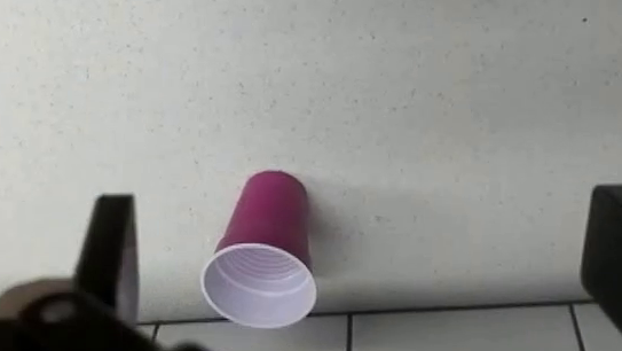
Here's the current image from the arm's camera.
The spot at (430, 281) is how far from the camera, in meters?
0.83 meters, roughly.
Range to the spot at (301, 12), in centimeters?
Close to 65 centimeters.
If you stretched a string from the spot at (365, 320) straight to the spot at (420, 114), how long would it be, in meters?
About 0.24 meters.
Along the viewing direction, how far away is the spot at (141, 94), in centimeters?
71 centimeters from the camera.
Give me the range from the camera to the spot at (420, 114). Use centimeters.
That's 71 centimeters.
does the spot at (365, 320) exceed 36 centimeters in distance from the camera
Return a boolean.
True
